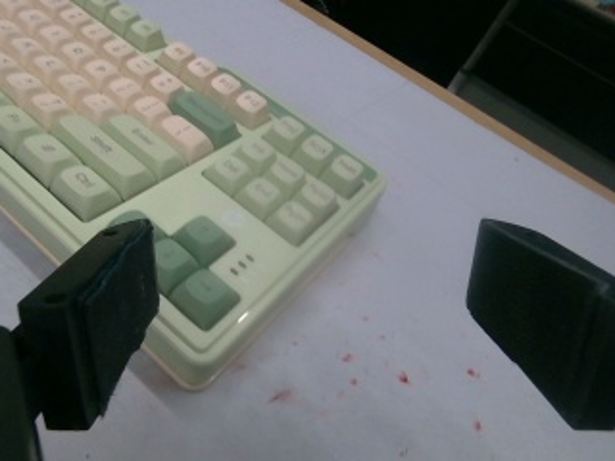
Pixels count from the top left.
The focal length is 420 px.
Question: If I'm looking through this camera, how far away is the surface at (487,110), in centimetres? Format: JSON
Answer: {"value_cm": 160.0}

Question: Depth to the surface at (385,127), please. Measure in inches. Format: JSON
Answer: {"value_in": 13.9}

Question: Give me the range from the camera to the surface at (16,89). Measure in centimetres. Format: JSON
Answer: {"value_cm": 18.0}

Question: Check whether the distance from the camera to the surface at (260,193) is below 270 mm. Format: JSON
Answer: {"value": true}

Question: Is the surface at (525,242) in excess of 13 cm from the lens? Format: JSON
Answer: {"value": false}

